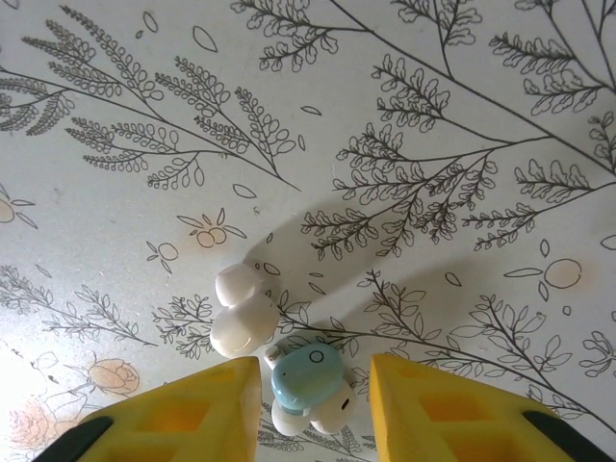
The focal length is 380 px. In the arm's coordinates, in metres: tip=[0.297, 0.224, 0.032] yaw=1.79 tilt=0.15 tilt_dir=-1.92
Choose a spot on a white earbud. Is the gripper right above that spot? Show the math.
White earbud: pixel (243, 323)
Going straight down, the gripper lands at: (323, 325)
Gap right in the image ~ -0.021 m
Gap up in the image ~ 0.006 m
Image right, in the arm's axes = (cos(yaw), sin(yaw)) = (cos(1.79), sin(1.79)) = (-0.217, 0.976)
Image up, in the arm's axes = (-sin(yaw), cos(yaw)) = (-0.976, -0.217)
Move = gap right * image right + gap up * image up = -0.021 * (-0.217, 0.976) + 0.006 * (-0.976, -0.217) = (-0.001, -0.022) m
Goal = tip + move = (0.297, 0.224) + (-0.001, -0.022) = (0.296, 0.202) m
Distance to move = sqrt((-0.001)**2 + (-0.022)**2) = 0.022 m
Lined up (within 0.02 m)? 0.022 >= 0.02, so no
